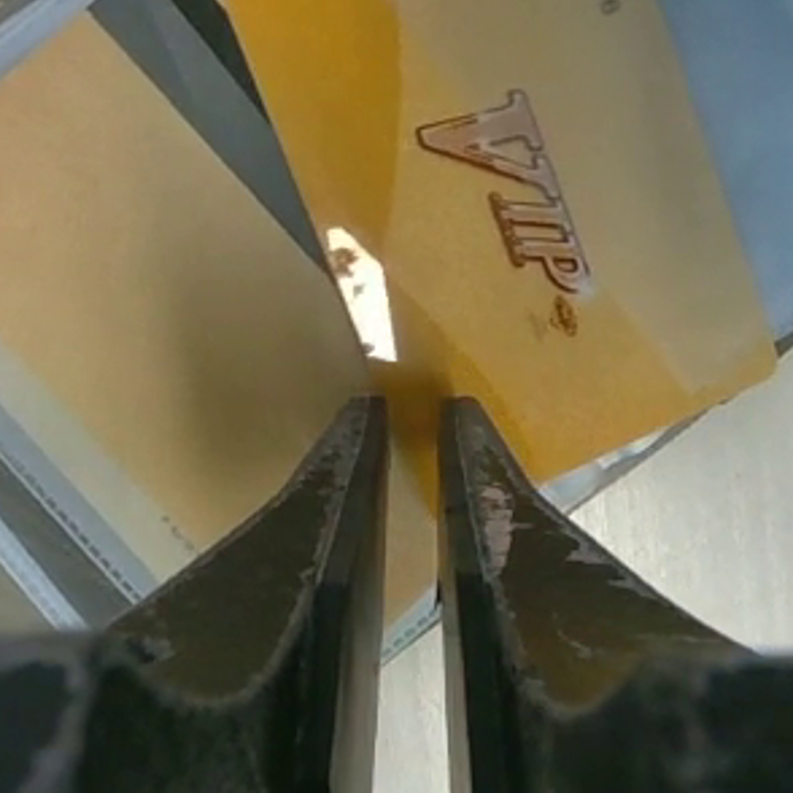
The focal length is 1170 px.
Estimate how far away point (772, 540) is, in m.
0.174
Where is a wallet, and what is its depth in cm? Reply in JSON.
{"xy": [6, 465], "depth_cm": 14.3}
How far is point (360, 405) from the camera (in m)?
0.138
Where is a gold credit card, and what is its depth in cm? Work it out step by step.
Pixel: (443, 6)
Edge pixels: (311, 214), (683, 83)
Span in the image = √((683 − 311)² + (214 − 83)²) = 394 px
True span ≈ 5.2 cm
Distance from the camera = focal length × true span / span in the image = 1170 × 5.2 / 394 = 15.4 cm
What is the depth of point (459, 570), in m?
0.094
